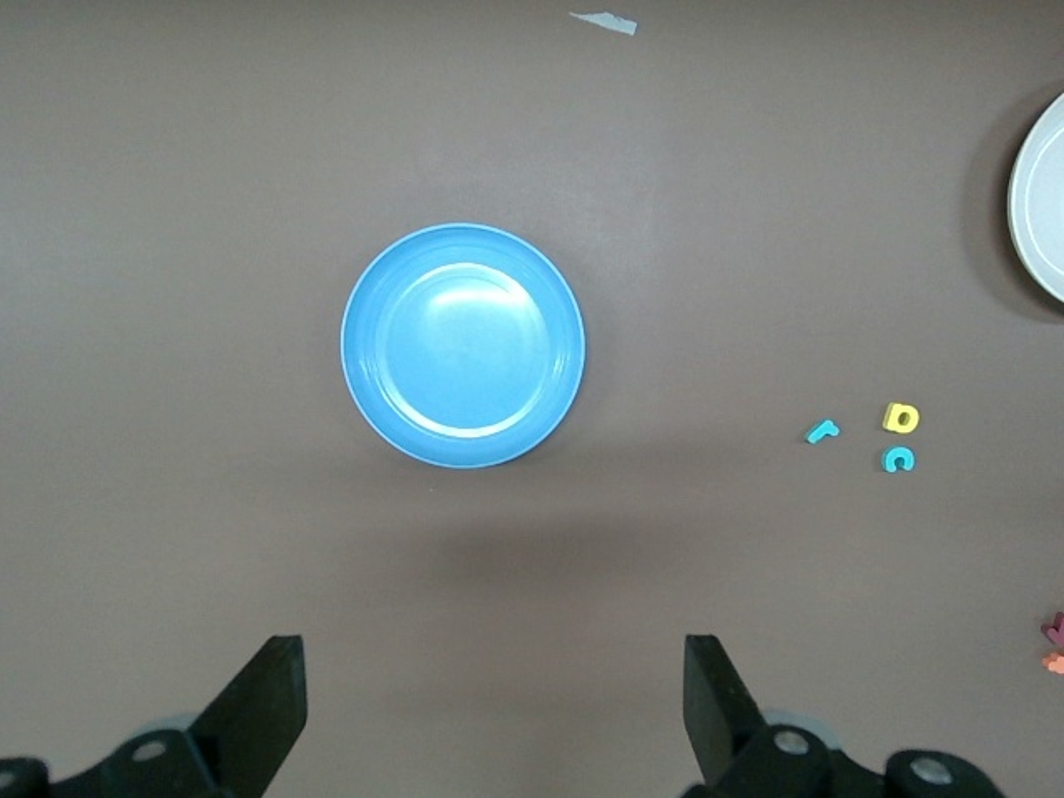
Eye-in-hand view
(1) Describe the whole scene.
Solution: A robot gripper's two dark fingers reach in from the bottom over a plain grey-brown surface with a blue plate on it. Part of a white dish shows at the right edge, and a few small colourful pieces lie on the right side. A pale scrap lies near the top.
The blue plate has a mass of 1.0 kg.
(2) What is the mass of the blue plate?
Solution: 1.0 kg
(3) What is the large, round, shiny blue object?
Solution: It is a blue plate.
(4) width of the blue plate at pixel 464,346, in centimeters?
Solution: 19.9
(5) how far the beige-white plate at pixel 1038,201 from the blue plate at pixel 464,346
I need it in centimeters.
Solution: 48.7
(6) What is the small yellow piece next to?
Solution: The small yellow piece is next to two small blue pieces.
